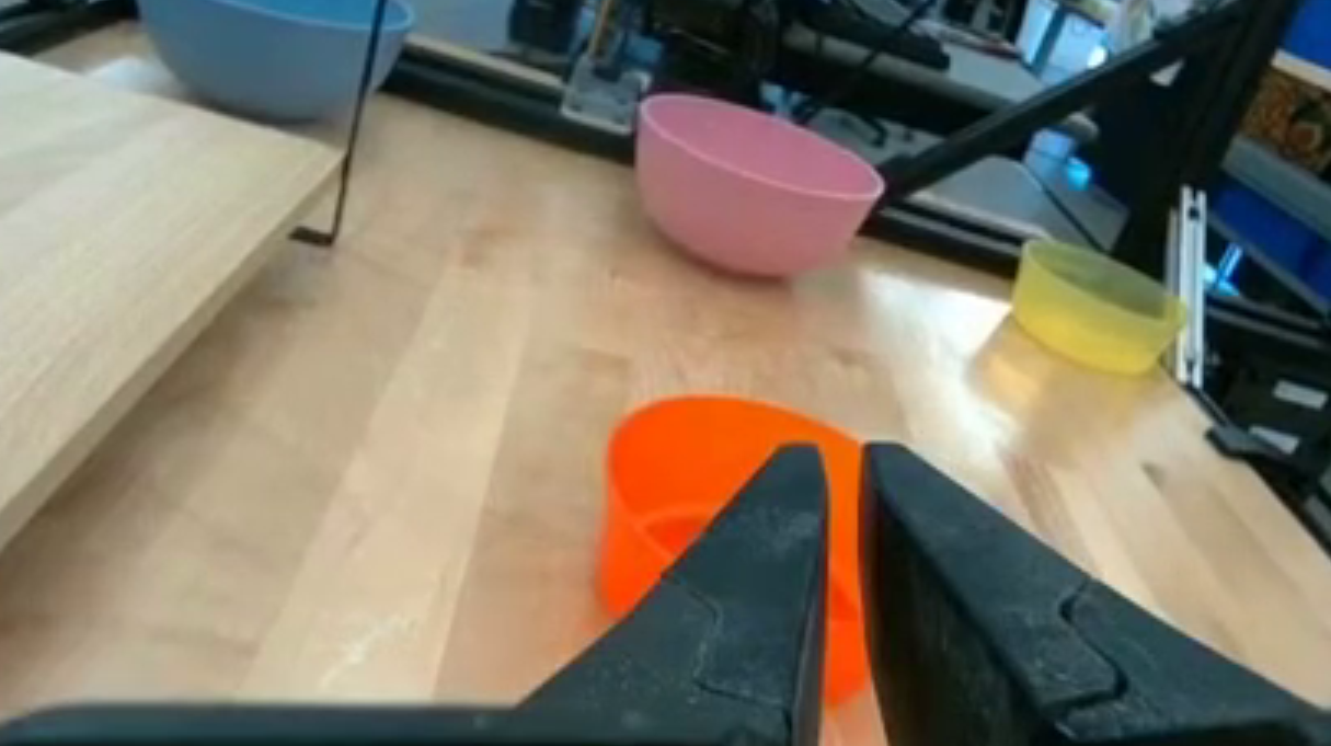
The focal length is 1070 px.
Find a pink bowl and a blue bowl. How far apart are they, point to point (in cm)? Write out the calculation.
Pink bowl: pixel (757, 192), depth ≈ 57.1 cm
Blue bowl: pixel (254, 18), depth ≈ 54.6 cm
Gap across the image ≈ 27.4 cm
Depth gap = 57.1 − 54.6 = 2.5 cm
Distance = √(gap across the image² + depth gap²) = √(27.4² + 2.5²) = 27.5 cm
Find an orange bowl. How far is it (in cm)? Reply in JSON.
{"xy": [691, 442], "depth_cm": 37.8}
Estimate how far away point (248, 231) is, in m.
0.393
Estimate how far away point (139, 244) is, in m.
0.356
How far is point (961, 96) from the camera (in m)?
1.084
